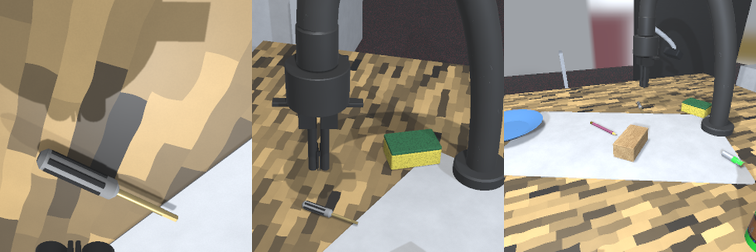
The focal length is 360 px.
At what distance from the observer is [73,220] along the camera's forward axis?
23.2 cm

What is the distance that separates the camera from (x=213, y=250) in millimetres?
248

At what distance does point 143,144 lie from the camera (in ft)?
0.663

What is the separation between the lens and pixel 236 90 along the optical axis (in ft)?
0.612

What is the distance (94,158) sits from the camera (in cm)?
20.6

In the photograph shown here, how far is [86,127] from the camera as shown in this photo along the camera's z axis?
7.68 inches

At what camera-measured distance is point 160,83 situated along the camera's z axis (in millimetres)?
183
